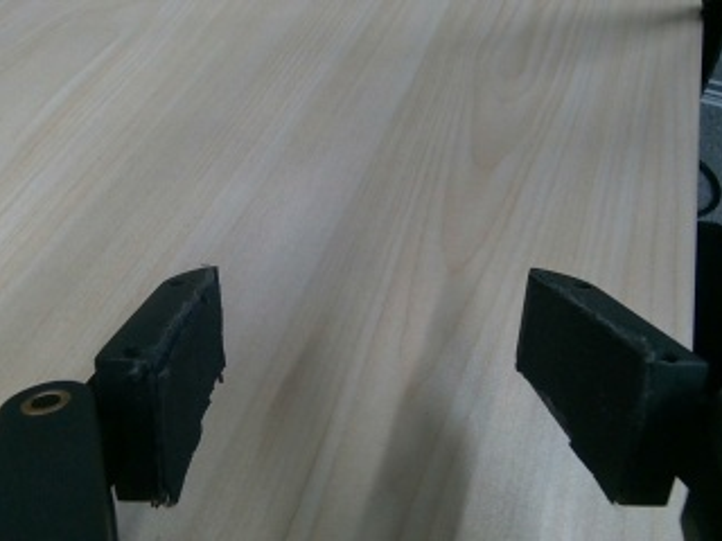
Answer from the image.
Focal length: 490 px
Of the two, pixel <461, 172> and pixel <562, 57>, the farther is pixel <562, 57>.
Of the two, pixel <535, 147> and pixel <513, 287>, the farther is pixel <535, 147>.
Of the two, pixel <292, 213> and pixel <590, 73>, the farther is pixel <590, 73>.
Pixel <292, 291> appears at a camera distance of 142 mm.
